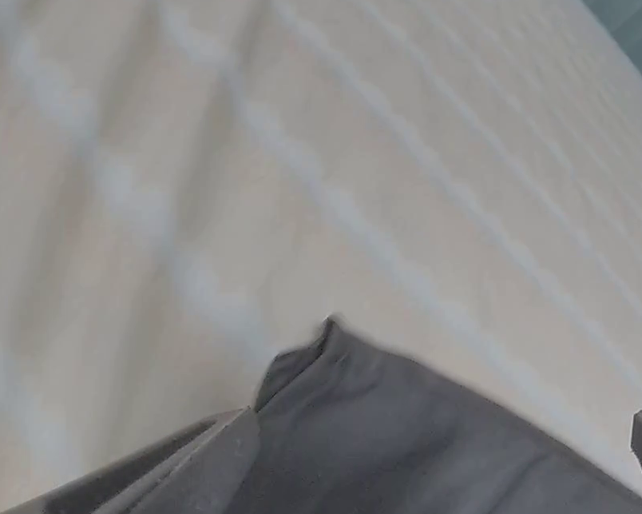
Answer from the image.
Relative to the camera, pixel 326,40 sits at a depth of 25 centimeters.
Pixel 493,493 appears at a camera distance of 17 centimeters.
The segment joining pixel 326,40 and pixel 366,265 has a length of 15 centimeters.
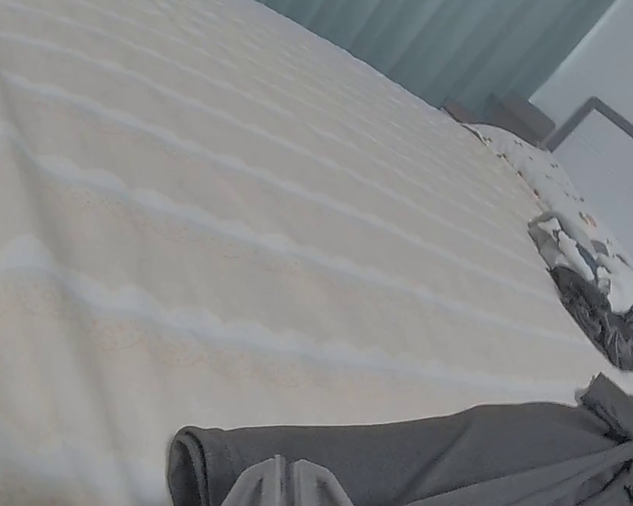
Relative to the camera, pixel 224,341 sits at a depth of 19 centimeters.
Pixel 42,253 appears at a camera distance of 15 centimeters.
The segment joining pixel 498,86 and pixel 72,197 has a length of 197 centimeters.
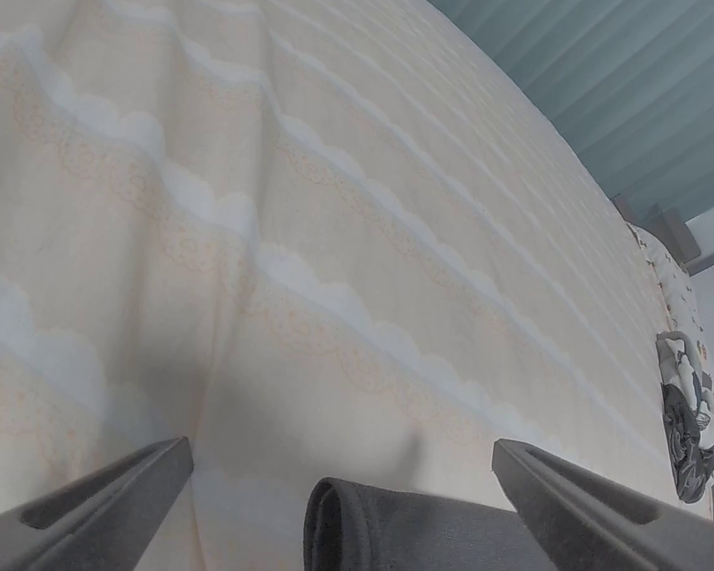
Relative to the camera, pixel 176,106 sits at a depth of 12 centimeters.
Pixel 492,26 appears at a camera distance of 103 centimeters.
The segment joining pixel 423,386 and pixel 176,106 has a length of 17 centimeters.
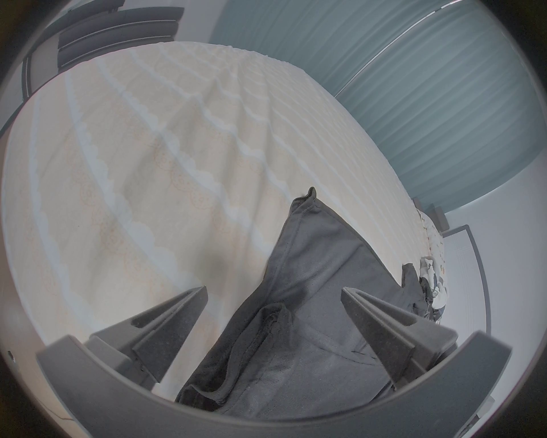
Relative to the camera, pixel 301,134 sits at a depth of 28 centimeters.
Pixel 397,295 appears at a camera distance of 26 centimeters.
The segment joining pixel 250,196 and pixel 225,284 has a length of 9 centimeters.
